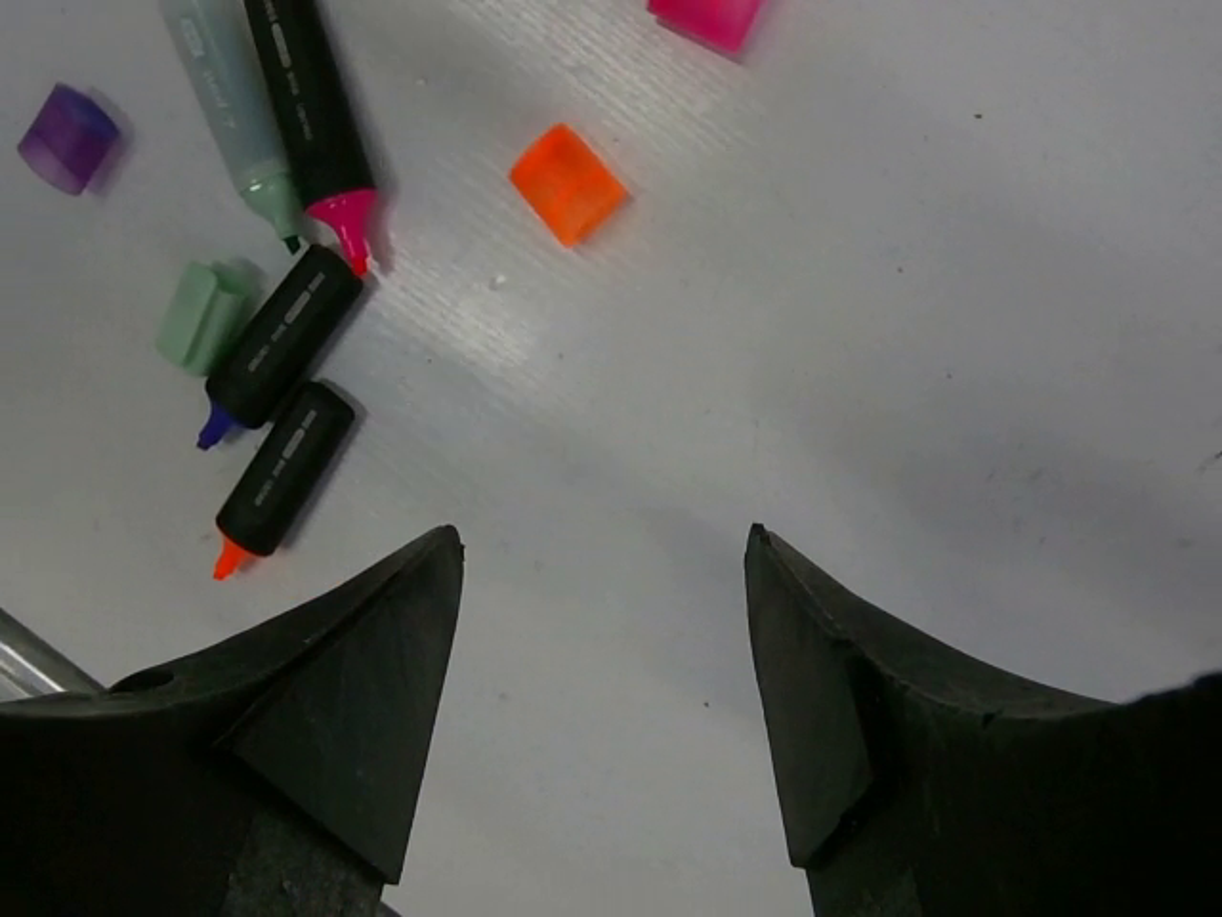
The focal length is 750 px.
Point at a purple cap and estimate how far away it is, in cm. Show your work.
Position in the image: (69, 142)
Edges: (43, 176), (94, 102)
Span in pixels = sqrt((94 - 43)^2 + (176 - 102)^2) = 90 px
Physical span ≈ 3.4 cm
Depth = focal length * physical span / span in pixels = 750 * 3.4 / 90 = 28.3 cm
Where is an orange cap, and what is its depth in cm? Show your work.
Position in the image: (562, 180)
Edges: (531, 145), (599, 223)
Span in pixels = sqrt((599 - 531)^2 + (223 - 145)^2) = 103 px
Physical span ≈ 3.3 cm
Depth = focal length * physical span / span in pixels = 750 * 3.3 / 103 = 24.0 cm
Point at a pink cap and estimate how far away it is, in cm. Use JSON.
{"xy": [346, 211], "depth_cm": 26.1}
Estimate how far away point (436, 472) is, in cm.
29.2
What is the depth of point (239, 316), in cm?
28.9
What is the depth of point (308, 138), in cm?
25.4
